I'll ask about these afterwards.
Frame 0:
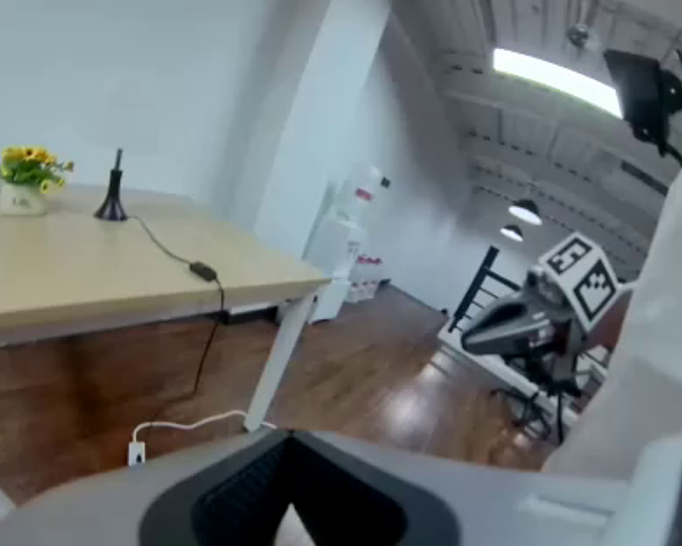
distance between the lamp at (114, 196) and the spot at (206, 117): 81 cm.
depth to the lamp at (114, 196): 51 cm.
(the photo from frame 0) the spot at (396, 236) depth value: 372 cm.
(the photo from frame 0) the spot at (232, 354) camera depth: 129 cm.
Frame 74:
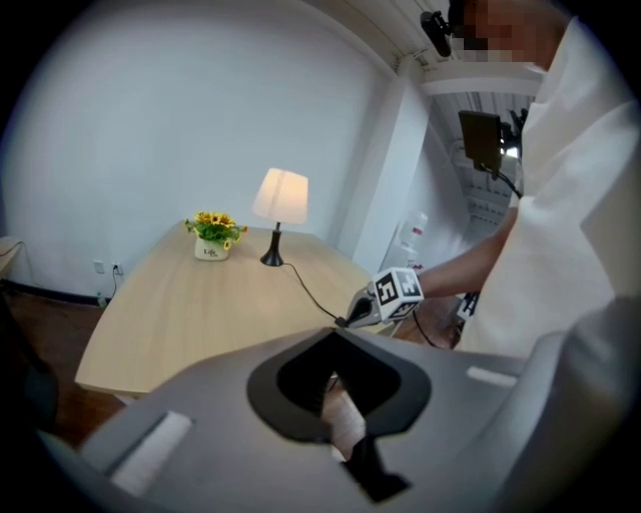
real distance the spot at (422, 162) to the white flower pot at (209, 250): 254 cm.
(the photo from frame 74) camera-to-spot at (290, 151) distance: 89 cm.
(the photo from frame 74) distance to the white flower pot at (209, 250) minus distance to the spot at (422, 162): -126 cm.
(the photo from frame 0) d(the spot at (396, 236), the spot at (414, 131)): 135 cm.
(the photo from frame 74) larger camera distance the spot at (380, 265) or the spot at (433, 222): The spot at (433, 222).
